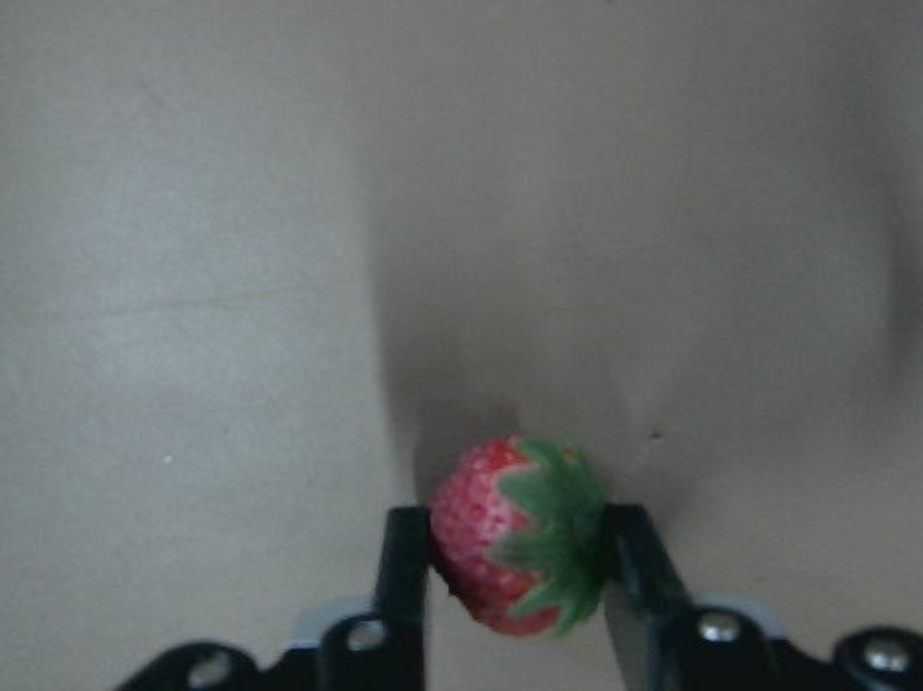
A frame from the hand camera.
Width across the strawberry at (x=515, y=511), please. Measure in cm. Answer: Approximately 2.8 cm.
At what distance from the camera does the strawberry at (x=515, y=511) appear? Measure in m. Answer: Approximately 0.138 m.
